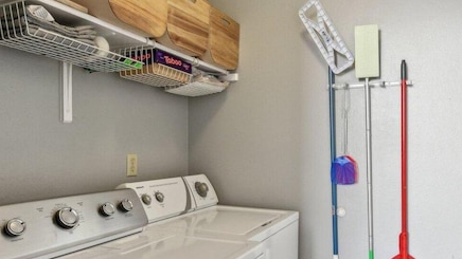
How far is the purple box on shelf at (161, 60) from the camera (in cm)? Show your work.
Endpoints: (130, 53), (192, 64)
Physical size ≈ 28.7 cm
Apparent size = √((192 − 130)² + (64 − 53)²) = 63 px
Focal length ≈ 350 px
Depth = focal length × physical size / apparent size = 350 × 28.7 / 63 = 159.4 cm
